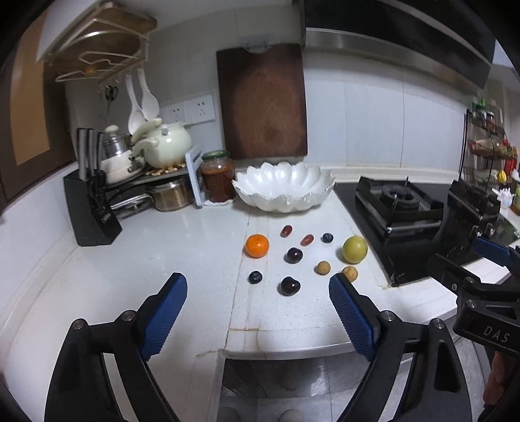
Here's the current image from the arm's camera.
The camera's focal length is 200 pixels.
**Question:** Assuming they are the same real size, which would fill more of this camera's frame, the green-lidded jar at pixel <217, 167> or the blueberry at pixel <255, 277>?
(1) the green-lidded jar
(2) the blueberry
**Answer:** 2

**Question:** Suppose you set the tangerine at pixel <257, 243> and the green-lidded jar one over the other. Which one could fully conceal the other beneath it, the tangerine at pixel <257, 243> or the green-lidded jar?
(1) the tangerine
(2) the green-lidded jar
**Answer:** 2

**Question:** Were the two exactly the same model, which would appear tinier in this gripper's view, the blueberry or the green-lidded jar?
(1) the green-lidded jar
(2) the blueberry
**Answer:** 1

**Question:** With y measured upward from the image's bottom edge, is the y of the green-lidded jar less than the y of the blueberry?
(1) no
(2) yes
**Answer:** 1

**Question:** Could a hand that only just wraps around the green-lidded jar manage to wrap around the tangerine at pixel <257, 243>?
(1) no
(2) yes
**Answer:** 2

